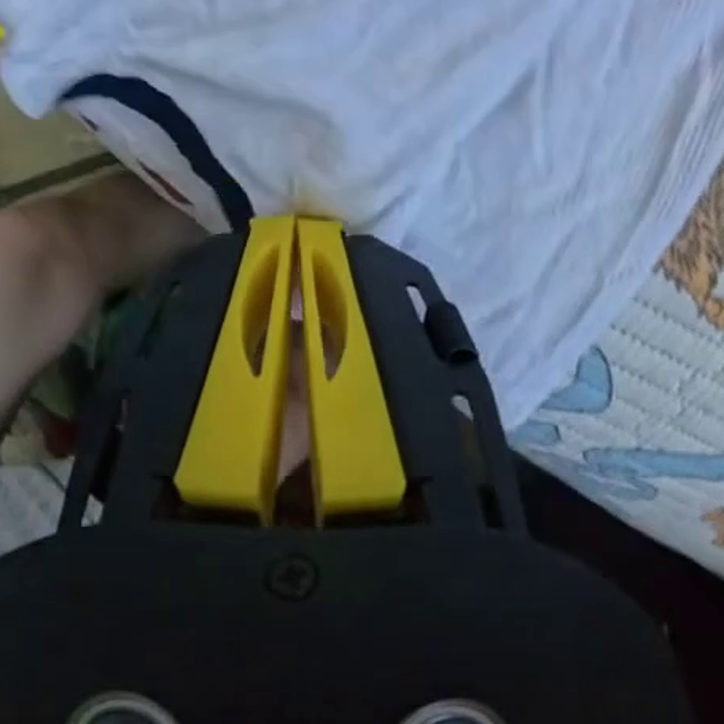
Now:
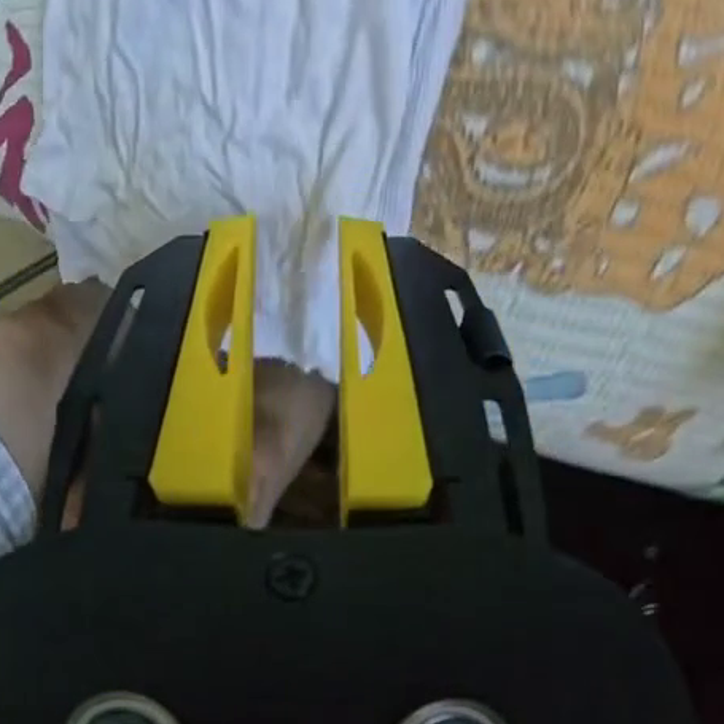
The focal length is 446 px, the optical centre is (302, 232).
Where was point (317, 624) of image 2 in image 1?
on the gripper
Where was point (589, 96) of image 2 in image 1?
out of view
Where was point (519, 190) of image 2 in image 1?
out of view
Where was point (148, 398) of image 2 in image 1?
on the gripper
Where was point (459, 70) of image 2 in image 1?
out of view
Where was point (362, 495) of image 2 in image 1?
on the gripper
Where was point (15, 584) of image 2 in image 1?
on the gripper
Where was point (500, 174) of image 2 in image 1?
out of view
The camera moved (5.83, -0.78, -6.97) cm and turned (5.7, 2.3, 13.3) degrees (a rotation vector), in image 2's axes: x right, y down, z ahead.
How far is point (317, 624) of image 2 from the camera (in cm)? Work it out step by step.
Same point in image 1: it moves with the camera, so can't triangulate
Estimated depth ≈ 3.9 cm
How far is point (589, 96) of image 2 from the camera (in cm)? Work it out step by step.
Same point in image 1: out of view, so can't triangulate
Estimated depth ≈ 13.9 cm
